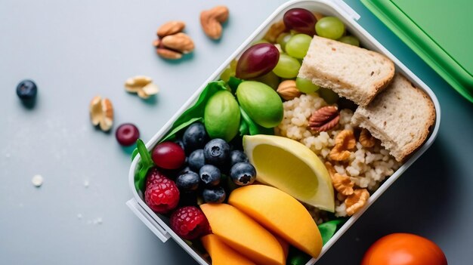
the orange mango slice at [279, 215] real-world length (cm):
8.4
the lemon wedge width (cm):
4.3
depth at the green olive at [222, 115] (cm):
76.3
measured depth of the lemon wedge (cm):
76.9
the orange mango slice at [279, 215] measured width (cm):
3.3
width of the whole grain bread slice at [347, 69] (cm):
4.4
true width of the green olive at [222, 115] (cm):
3.0
